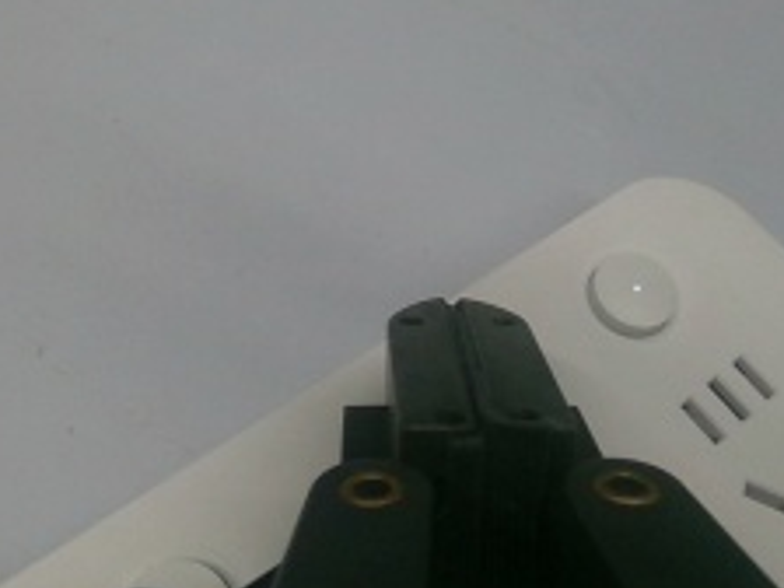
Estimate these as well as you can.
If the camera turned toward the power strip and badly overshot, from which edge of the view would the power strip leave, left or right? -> left
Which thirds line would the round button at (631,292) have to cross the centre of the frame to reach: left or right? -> left
